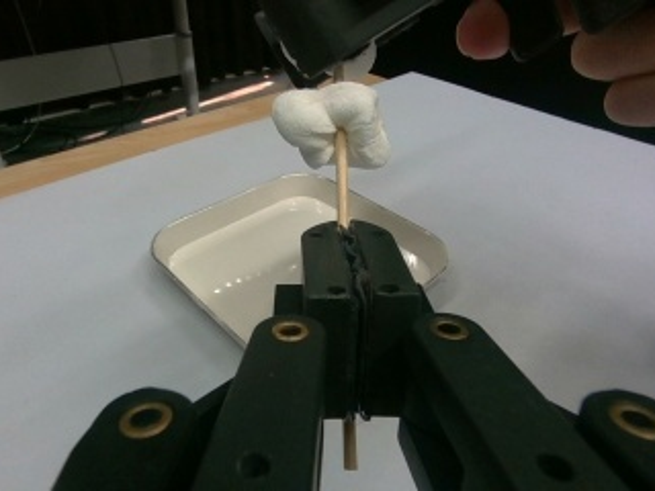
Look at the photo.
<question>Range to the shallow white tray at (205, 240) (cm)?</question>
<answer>30.8 cm.</answer>
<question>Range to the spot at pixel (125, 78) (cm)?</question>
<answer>162.7 cm.</answer>
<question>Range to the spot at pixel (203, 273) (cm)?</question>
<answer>28.2 cm.</answer>
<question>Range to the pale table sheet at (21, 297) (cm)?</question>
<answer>25.7 cm.</answer>
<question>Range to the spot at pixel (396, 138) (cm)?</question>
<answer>46.3 cm.</answer>
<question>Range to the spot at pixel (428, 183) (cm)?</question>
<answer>39.3 cm.</answer>
